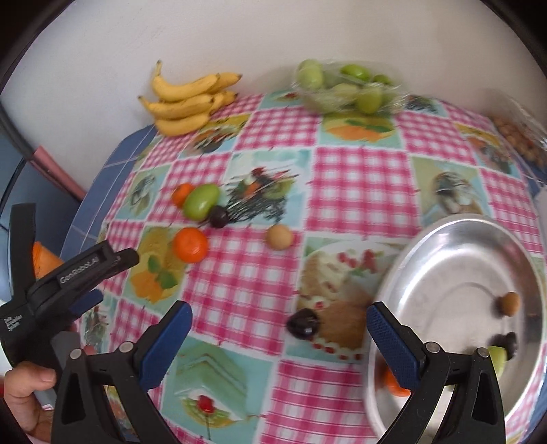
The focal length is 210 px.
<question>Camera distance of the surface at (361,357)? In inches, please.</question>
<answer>Looks like 5.9 inches.</answer>
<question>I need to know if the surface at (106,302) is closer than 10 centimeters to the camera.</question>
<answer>No</answer>
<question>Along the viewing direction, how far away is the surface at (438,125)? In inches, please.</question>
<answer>Maybe 9.1 inches.</answer>
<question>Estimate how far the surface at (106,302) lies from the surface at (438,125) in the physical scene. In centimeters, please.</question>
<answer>Just about 61.6 centimeters.</answer>
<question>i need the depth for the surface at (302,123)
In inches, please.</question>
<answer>It's 11.5 inches away.</answer>
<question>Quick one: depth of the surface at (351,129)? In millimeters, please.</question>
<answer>Around 258 millimeters.</answer>
